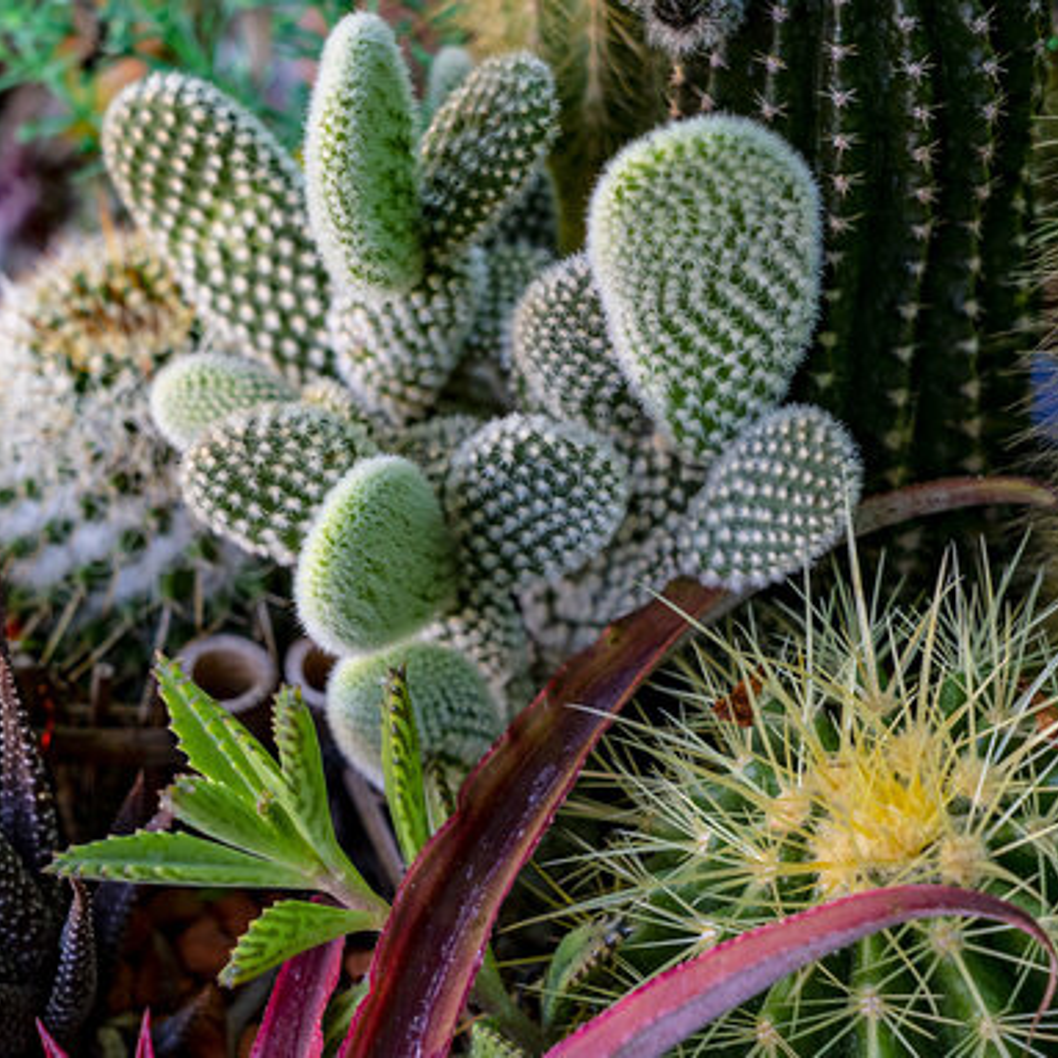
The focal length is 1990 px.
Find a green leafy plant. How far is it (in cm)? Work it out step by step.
Position in the image: (266, 824)
Opposite edges: (59, 854), (443, 810)
Span in the image = √((443 - 59)² + (854 - 810)²) = 387 px
Actual span ≈ 6.0 cm
Depth = focal length · actual span / span in the image = 1990 · 6.0 / 387 = 30.9 cm
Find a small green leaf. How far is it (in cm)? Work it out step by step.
Position in the image: (172, 863)
Opposite edges: (59, 854), (305, 879)
Span in the image = √((305 - 59)² + (879 - 854)²) = 247 px
Actual span ≈ 3.8 cm
Depth = focal length · actual span / span in the image = 1990 · 3.8 / 247 = 30.6 cm
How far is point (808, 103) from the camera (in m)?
0.361
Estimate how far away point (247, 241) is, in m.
0.394
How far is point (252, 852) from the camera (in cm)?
31.6
